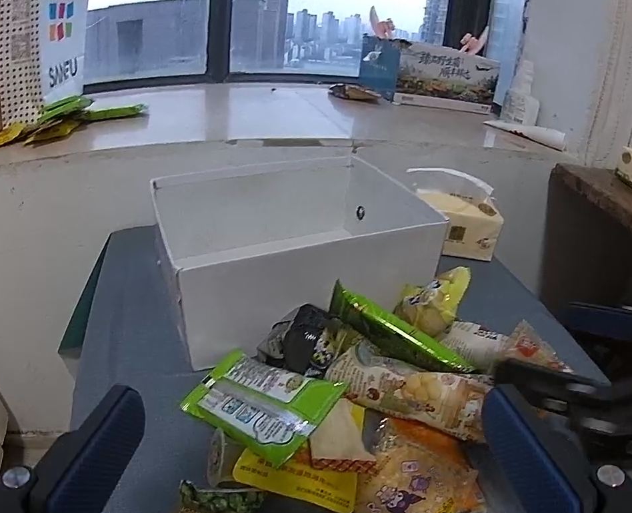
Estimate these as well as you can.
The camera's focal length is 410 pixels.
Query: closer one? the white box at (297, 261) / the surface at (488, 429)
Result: surface at (488, 429)
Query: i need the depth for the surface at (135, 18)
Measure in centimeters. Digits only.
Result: 88.5
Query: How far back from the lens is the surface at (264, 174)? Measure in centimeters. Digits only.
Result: 52.7
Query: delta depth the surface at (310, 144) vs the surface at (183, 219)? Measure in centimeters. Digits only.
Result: 10.7
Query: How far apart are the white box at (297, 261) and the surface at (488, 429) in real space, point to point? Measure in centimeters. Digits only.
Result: 26.9
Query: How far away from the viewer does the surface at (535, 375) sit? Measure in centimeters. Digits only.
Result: 16.0
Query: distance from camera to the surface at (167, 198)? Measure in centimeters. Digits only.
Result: 48.0
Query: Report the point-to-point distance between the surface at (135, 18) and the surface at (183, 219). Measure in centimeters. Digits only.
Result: 76.8
